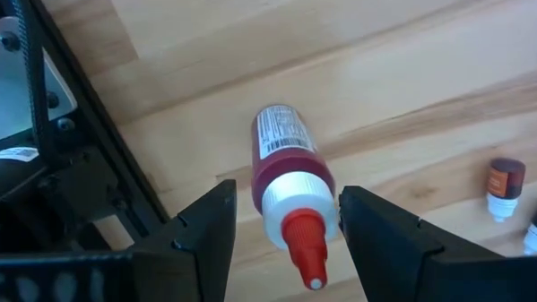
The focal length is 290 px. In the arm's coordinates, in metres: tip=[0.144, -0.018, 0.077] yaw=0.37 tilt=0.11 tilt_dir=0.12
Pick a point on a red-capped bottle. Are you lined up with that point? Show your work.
Red-capped bottle: pixel (288, 181)
Where the gripper would land: (292, 194)
Offset right in the picture ≈ -0.003 m
Offset up in the picture ≈ 0.010 m
Picture right, in the arm's axes = (cos(yaw), sin(yaw)) = (cos(0.37), sin(0.37)) = (0.932, 0.362)
Picture up, in the arm's axes = (-sin(yaw), cos(yaw)) = (-0.362, 0.932)
Move = offset right * picture right + offset up * picture up = -0.003 * (0.932, 0.362) + 0.010 * (-0.362, 0.932) = (-0.006, 0.008) m
Goal = tip + move = (0.144, -0.018) + (-0.006, 0.008) = (0.138, -0.010) m
Distance to move = sqrt((-0.006)^2 + 0.008^2) = 0.010 m
Lined up (within 0.02 m)? 0.010 < 0.02, so yes
